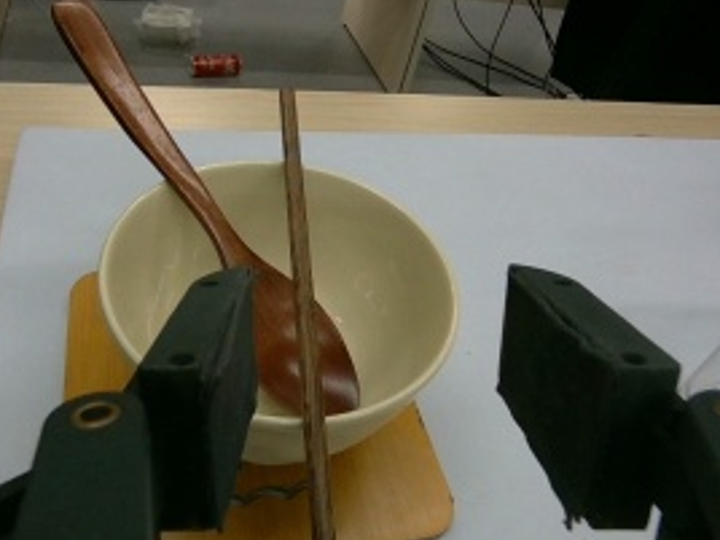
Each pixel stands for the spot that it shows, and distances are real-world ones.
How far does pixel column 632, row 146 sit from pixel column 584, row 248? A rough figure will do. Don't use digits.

One hundred sixty millimetres

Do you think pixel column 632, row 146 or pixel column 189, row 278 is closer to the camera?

Pixel column 189, row 278

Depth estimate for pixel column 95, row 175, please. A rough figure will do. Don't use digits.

Three hundred thirteen millimetres

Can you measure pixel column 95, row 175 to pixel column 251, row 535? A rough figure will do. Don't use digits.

Two hundred fourteen millimetres

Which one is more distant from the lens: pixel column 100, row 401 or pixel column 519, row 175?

Pixel column 519, row 175

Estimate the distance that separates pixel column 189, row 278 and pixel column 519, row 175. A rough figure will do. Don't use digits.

Two hundred fifty-nine millimetres

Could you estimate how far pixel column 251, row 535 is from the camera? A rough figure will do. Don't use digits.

One hundred ninety-seven millimetres

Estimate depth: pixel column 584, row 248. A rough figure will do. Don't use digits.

Three hundred sixty-three millimetres

